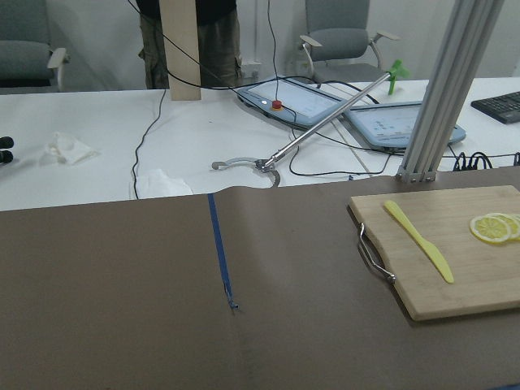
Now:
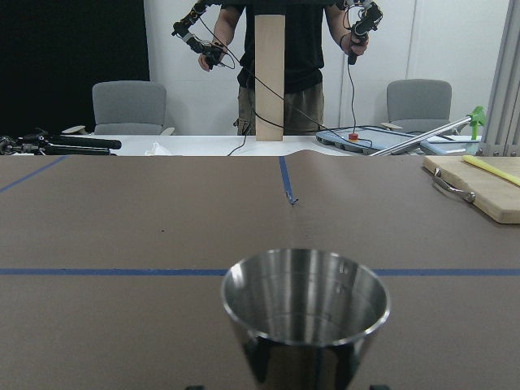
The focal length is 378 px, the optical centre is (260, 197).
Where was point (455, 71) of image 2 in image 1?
out of view
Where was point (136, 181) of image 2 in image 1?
[56, 276]
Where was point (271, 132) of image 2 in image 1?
[188, 90]
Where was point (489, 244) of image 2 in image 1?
[404, 358]
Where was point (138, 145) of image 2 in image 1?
[30, 118]
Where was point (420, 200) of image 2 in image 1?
[348, 281]
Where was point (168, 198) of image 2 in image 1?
[101, 313]
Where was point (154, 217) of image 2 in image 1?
[94, 359]
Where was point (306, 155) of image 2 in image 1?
[236, 195]
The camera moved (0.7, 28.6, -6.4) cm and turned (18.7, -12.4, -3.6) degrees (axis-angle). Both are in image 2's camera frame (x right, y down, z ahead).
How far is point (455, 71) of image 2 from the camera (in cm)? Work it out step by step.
In image 1: out of view, so can't triangulate
Depth by eye: about 248.4 cm
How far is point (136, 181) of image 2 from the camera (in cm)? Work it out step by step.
In image 1: (56, 276)
Lens distortion: small
Without the rotation = (56, 276) rotated by (-18.7, 12.4, 3.6) degrees = (127, 393)
Parallax in y = 393 - 181 = 212 px
Pixels from centre = 393 - 197 = 196 px
Depth = (focal length * move down - pixels from centre * move ahead) / parallax = (378 * 28.6 - 196 * (-6.4)) / 212 = (10810.8 - (-1254.4)) / 212 = 12065.2 / 212 = 56.9 cm
